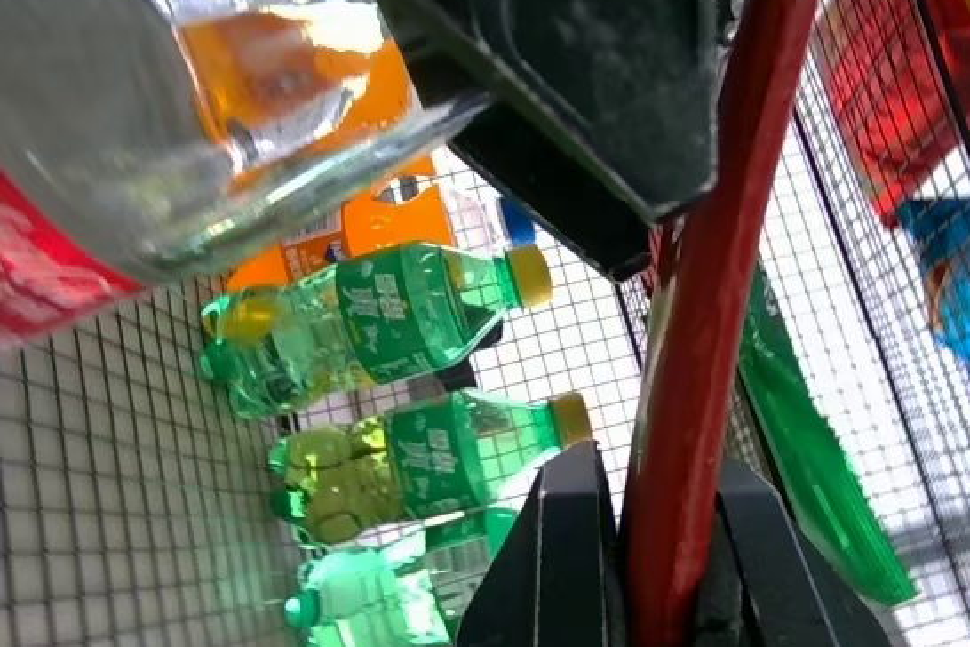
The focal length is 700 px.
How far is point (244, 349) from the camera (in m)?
0.31
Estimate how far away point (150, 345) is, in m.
0.27
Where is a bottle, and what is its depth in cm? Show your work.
Position in the image: (400, 311)
Endpoints: (201, 369), (548, 271)
Apparent span = sqrt((548 - 201)^2 + (369 - 271)^2) = 361 px
Actual span ≈ 16.3 cm
Distance from the camera = focal length * actual span / apparent span = 700 * 16.3 / 361 = 31.6 cm
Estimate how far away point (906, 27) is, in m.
0.31
